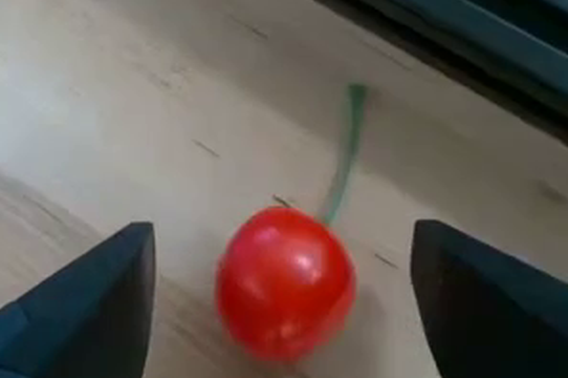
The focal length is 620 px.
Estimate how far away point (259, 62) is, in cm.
13.4
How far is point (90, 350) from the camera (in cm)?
7.1
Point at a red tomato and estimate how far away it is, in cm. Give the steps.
Position in the image: (284, 293)
Opposite edges: (232, 335), (332, 235)
Apparent size = sqrt((332 - 232)^2 + (335 - 235)^2) = 141 px
Physical size: about 2.5 cm
Depth = focal length * physical size / apparent size = 620 * 2.5 / 141 = 11.0 cm
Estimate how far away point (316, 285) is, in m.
0.10
